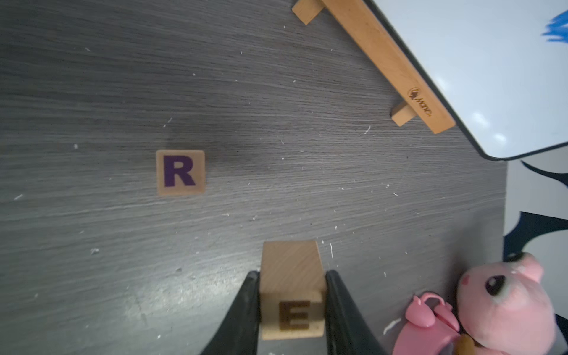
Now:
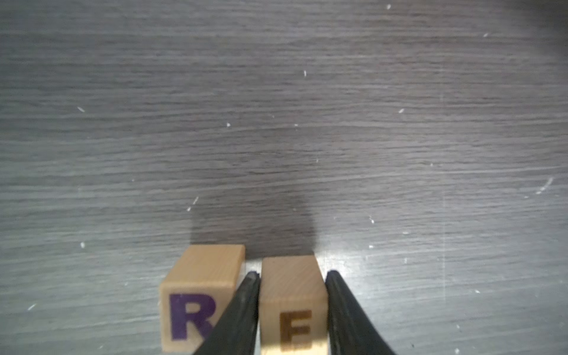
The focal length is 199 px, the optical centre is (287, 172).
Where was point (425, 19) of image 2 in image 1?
[302, 35]
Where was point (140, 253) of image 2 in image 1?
[124, 154]
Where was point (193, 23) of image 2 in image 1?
[172, 10]
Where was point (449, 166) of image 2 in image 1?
[320, 114]
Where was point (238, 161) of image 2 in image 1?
[199, 97]
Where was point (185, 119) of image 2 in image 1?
[164, 66]
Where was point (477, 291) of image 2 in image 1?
[342, 188]
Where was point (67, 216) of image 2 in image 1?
[63, 122]
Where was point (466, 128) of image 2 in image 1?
[327, 94]
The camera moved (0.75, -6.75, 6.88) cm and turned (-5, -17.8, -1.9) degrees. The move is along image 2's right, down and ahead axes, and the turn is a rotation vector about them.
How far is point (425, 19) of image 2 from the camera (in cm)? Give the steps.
In image 1: (302, 35)
Lens distortion: small, but non-square pixels can throw off triangulation
Depth by eye: about 9.7 cm
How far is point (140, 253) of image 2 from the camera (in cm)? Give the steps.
In image 1: (124, 154)
Lens distortion: small
With the camera's turn undone = (124, 154) rotated by (5, 17.8, 1.9) degrees = (208, 137)
Disparity in y = 137 - 253 = -116 px
Pixels from centre = 137 - 172 = -35 px
Depth = (focal length * move down - pixels from centre * move ahead) / disparity = (199 * (-6.75) - (-35) * 6.88) / (-116) = (-1343.25 - (-240.8)) / (-116) = -1102.45 / (-116) = 9.5 cm
